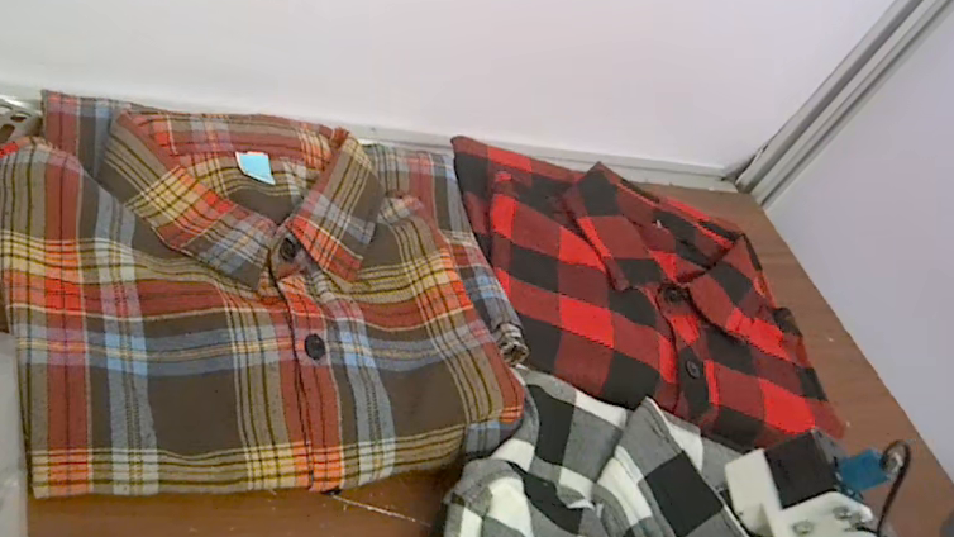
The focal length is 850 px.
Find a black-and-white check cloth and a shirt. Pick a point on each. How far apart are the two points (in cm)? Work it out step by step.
Black-and-white check cloth: pixel (592, 524), depth: about 46.3 cm
Shirt: pixel (256, 329), depth: about 43.1 cm
Gap across the image: about 20.5 cm
Depth gap = 46.3 - 43.1 = 3.2 cm
Total distance = sqrt(gap across the image^2 + depth gap^2) = sqrt(20.5^2 + 3.2^2) = 20.7 cm
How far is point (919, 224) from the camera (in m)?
0.709
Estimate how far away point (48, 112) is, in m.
0.478
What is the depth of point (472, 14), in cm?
59.4
